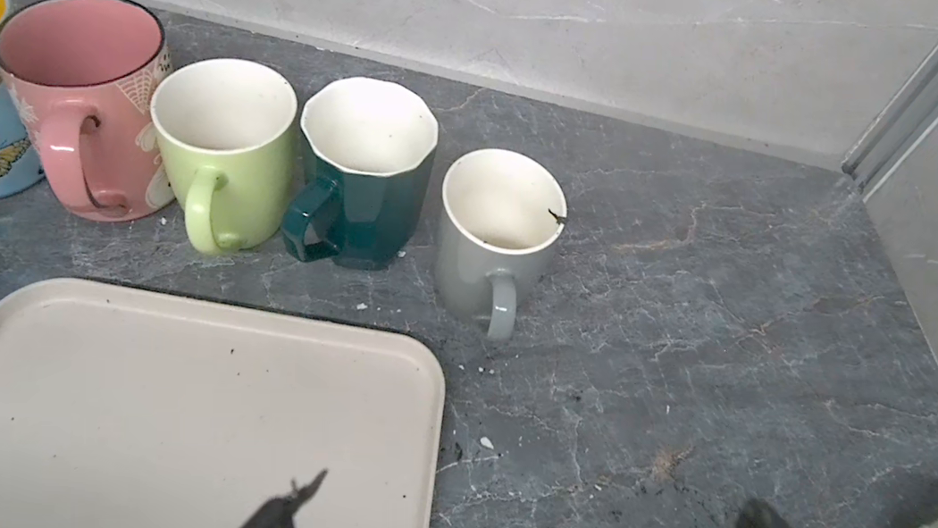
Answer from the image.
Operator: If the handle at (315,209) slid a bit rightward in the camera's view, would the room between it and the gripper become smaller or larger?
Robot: smaller
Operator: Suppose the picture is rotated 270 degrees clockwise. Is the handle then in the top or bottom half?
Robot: bottom
